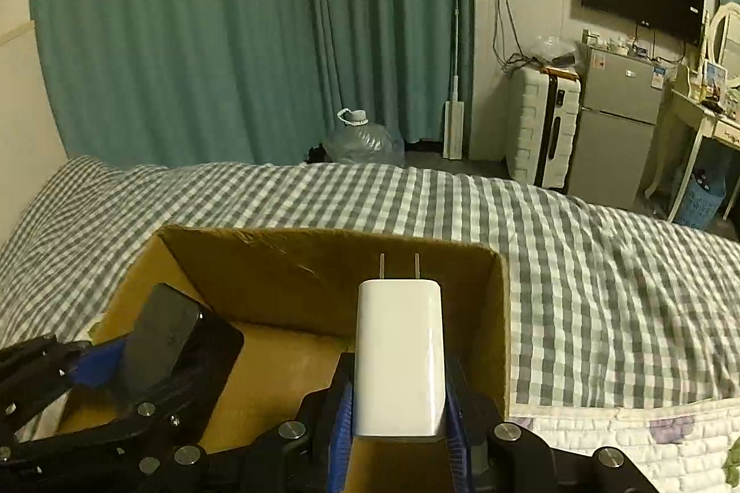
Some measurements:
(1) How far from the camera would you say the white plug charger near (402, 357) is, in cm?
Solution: 9.9
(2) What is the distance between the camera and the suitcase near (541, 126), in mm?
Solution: 1377
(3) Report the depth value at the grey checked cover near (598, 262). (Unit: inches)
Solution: 11.7
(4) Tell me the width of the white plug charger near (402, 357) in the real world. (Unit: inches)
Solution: 1.0
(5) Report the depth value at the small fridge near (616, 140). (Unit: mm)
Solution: 1332
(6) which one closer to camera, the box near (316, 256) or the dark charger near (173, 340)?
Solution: dark charger
